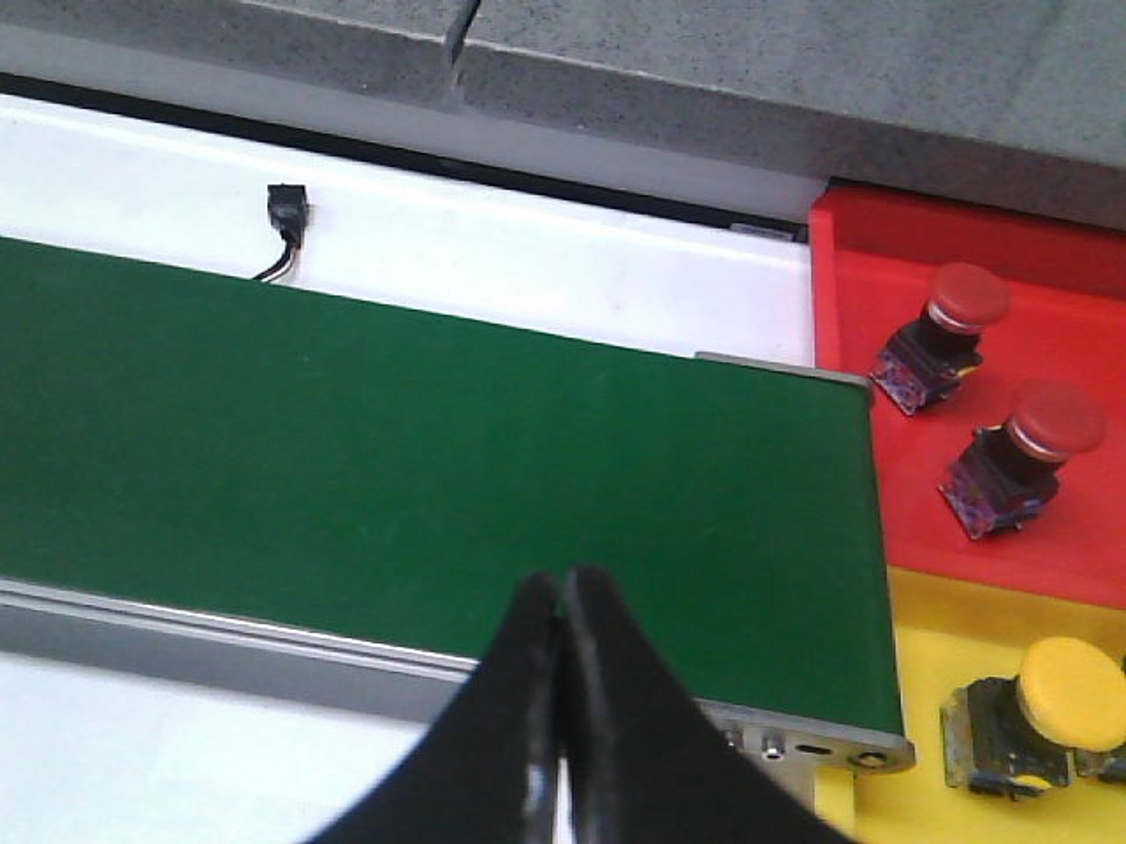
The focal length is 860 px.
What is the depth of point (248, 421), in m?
0.333
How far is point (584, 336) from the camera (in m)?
0.470
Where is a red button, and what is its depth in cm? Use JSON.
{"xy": [968, 291], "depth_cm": 40.6}
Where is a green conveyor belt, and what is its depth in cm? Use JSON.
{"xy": [233, 447], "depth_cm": 32.5}
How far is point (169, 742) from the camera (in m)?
0.327
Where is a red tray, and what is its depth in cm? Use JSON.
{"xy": [882, 241], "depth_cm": 52.2}
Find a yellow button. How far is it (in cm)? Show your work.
Pixel: (1068, 684)
Opposite edges: (1071, 639), (1071, 746)
Span in the image = 746 - 639 = 107 px
True span ≈ 3.6 cm
Distance = focal length * true span / span in the image = 860 * 3.6 / 107 = 28.9 cm
